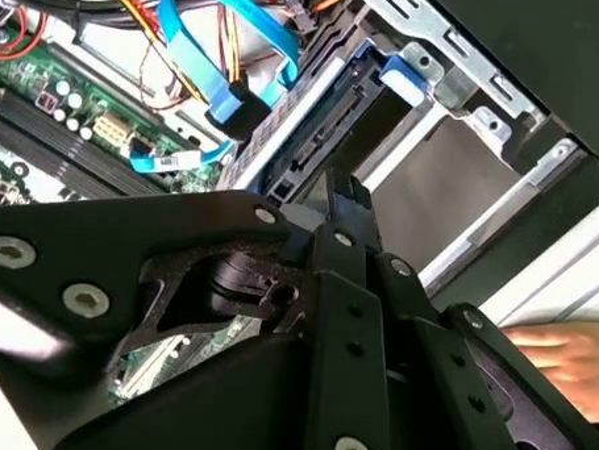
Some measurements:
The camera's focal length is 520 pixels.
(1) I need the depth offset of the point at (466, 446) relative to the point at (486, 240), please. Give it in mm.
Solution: -126 millimeters
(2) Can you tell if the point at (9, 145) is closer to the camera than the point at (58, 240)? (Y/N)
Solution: N
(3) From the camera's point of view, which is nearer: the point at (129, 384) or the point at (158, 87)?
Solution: The point at (158, 87)
